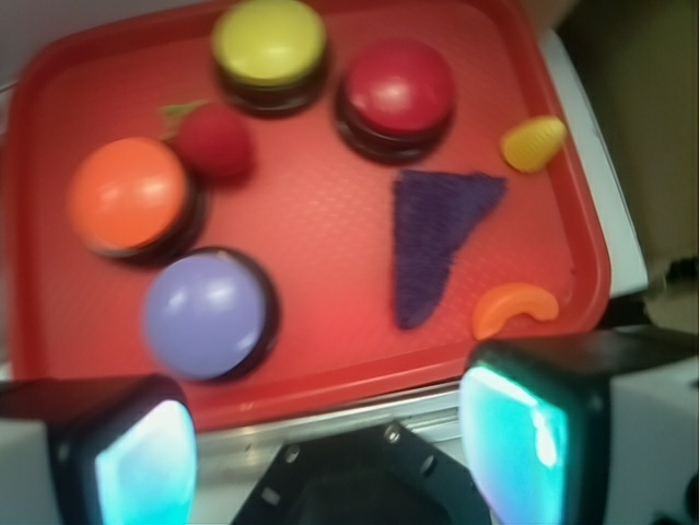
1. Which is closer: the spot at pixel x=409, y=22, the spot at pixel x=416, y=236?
the spot at pixel x=416, y=236
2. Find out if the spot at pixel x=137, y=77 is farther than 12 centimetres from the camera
yes
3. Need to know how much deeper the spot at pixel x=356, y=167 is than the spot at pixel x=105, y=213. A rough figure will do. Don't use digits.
four centimetres
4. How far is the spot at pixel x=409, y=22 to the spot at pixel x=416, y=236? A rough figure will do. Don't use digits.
eighteen centimetres
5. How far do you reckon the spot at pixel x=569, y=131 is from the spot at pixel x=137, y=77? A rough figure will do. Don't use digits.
thirty-two centimetres
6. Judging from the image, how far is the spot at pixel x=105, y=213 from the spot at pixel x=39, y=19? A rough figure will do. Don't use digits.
nineteen centimetres
